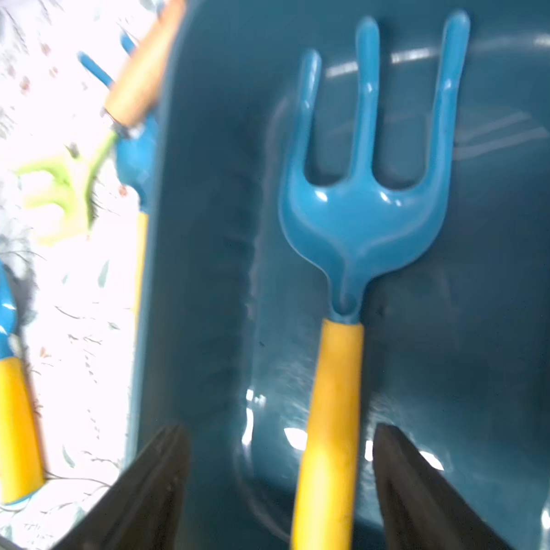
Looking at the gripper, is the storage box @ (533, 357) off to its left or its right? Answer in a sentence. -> To bring the tool in line with the storage box @ (533, 357), nudge it right.
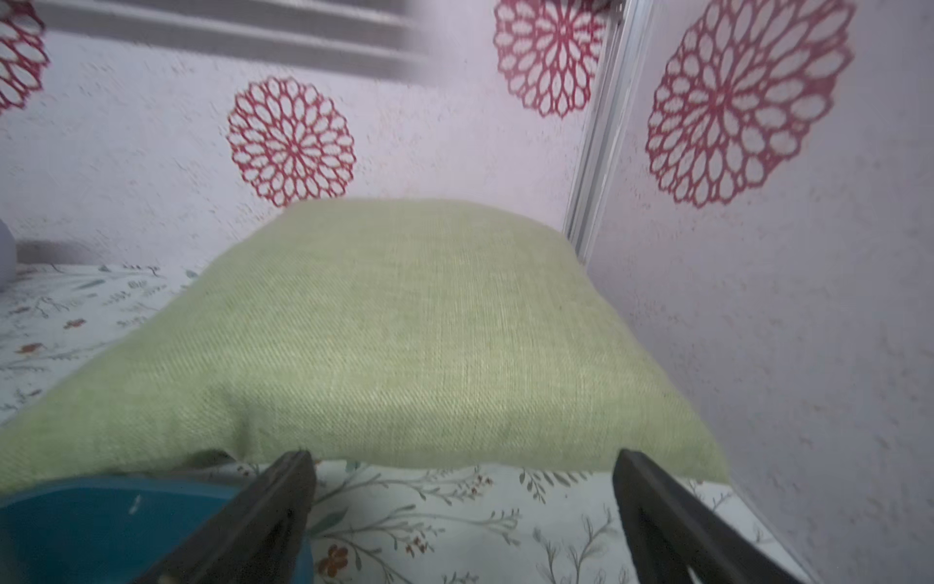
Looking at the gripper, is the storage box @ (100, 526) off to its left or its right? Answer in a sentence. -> To bring the tool in line with the storage box @ (100, 526), nudge it left.
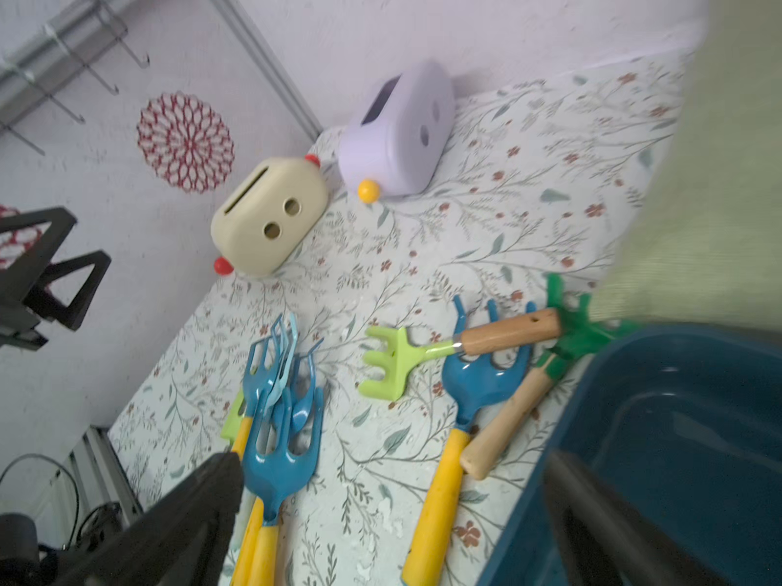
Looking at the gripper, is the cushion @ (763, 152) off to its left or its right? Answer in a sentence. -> To bring the tool in line with the cushion @ (763, 152), nudge it right.
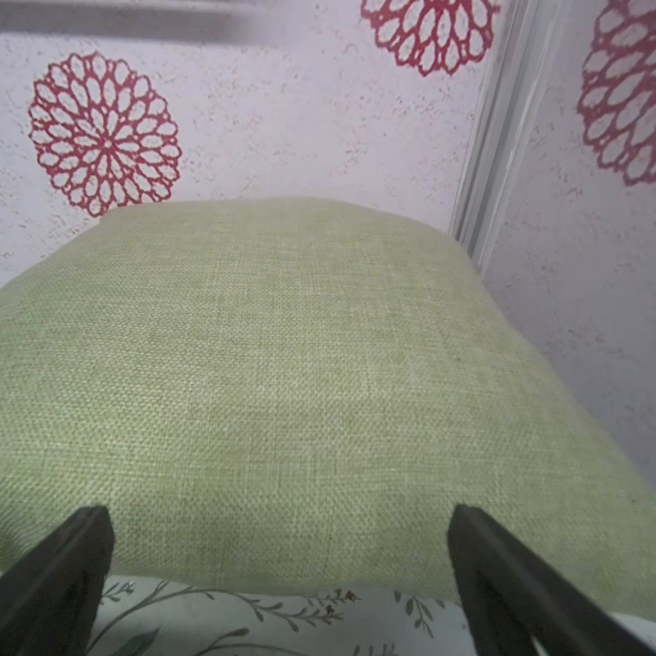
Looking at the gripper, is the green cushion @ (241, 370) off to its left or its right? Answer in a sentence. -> To bring the tool in line with the green cushion @ (241, 370), nudge it left.
